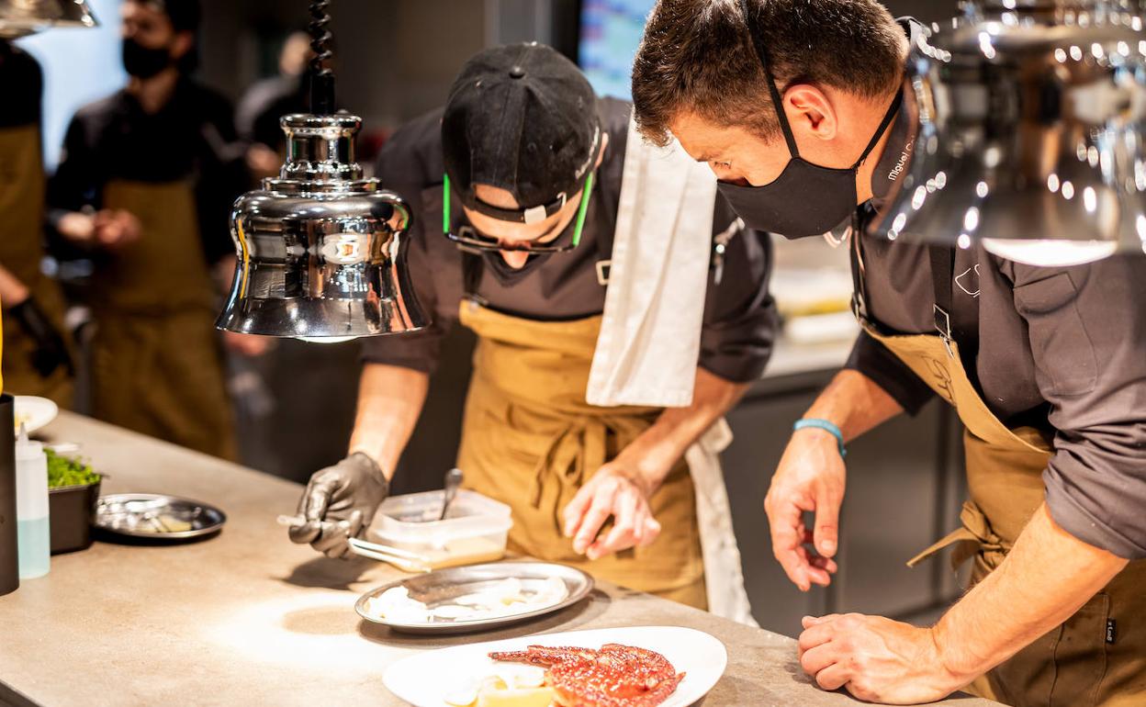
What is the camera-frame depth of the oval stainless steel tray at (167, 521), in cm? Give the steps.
Opposite edges: (95, 515), (226, 522)
True size across the line of sight ≈ 22.5 cm
Apparent size = √((226 - 95)² + (522 - 515)²) = 131 px
Focal length ≈ 1260 px
Depth = focal length × true size / apparent size = 1260 × 22.5 / 131 = 216.4 cm
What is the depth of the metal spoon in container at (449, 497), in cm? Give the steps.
Opposite edges: (455, 467), (444, 519)
True size across the line of sight ≈ 8.8 cm
Apparent size = √((455 - 444)² + (519 - 467)²) = 53 px
Depth = focal length × true size / apparent size = 1260 × 8.8 / 53 = 209.2 cm
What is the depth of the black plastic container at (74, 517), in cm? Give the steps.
Opposite edges: (74, 485), (74, 552)
True size across the line of sight ≈ 10.6 cm
Apparent size = 552 - 485 = 67 px
Depth = focal length × true size / apparent size = 1260 × 10.6 / 67 = 199.3 cm
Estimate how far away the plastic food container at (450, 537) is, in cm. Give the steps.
Opposite edges: (366, 531), (509, 531)
True size across the line of sight ≈ 22.7 cm
Apparent size = 509 - 366 = 143 px
Depth = focal length × true size / apparent size = 1260 × 22.7 / 143 = 200.0 cm
